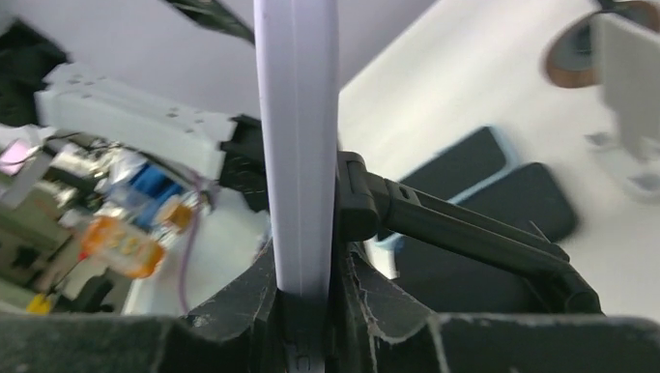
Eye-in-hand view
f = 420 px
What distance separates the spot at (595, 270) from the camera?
about 10.5 inches

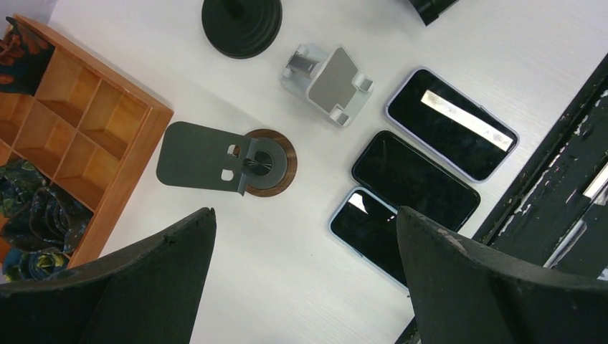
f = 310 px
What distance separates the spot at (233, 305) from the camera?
about 17.8 inches

